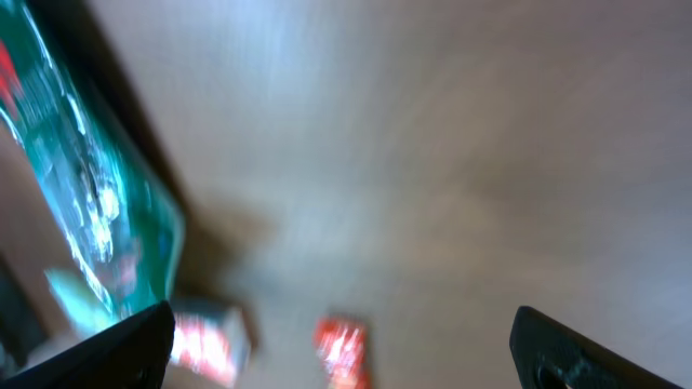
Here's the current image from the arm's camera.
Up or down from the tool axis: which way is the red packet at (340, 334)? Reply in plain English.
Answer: In the gripper's own frame, pointing straight at the red packet at (340, 334) requires the gripper to move down.
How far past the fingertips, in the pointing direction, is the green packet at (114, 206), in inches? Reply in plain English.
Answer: Along the tool axis, the green packet at (114, 206) sits beyond the tool tip by 5.7 in.
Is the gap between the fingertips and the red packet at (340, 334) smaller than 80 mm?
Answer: No.
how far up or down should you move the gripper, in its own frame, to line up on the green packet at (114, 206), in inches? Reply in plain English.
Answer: The up/down move of the end effector in its own frame that lines it up with the green packet at (114, 206) is 1.5 in down.
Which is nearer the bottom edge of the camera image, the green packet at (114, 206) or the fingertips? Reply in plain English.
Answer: The fingertips are nearer the bottom of the camera image than the green packet at (114, 206).
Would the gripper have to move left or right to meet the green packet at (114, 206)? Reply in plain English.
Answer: The green packet at (114, 206) lies to the gripper's left.
